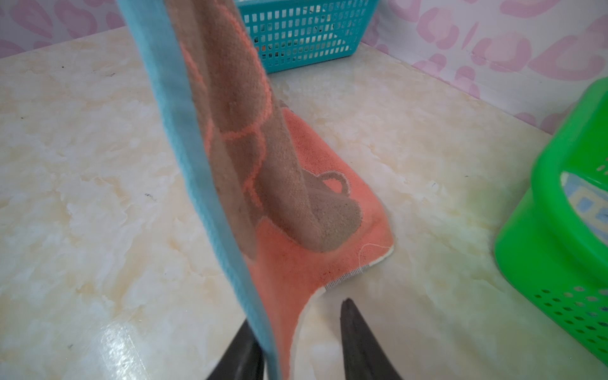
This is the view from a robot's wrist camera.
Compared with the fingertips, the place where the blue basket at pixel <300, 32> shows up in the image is higher.
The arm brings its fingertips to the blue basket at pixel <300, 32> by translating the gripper 0.3cm to the right, 14.2cm up and 33.1cm forward.
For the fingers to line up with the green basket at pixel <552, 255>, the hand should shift 17.4cm to the right.
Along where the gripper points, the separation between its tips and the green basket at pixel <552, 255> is 4.8cm.
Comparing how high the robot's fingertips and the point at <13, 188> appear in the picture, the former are lower.
